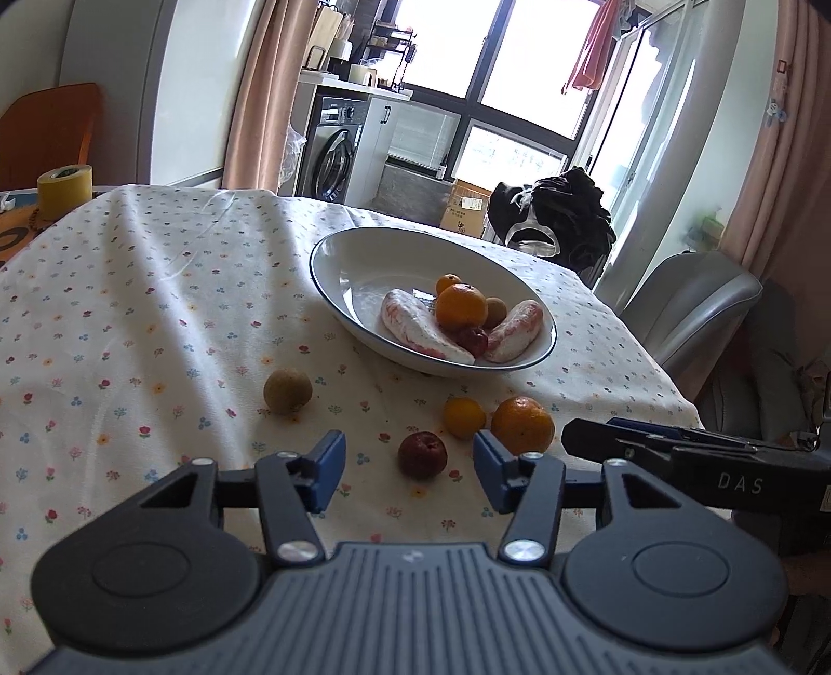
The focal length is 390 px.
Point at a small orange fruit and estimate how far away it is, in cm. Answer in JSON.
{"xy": [523, 425], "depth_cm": 21.8}
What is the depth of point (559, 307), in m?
0.433
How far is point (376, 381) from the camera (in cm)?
24.9
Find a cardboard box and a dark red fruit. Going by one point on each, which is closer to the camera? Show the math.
Cardboard box: at (468, 200), depth ≈ 236.1 cm
Dark red fruit: at (422, 453), depth ≈ 19.4 cm
Compare the depths: 19.4 < 236.1
Answer: dark red fruit
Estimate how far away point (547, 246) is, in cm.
117.9
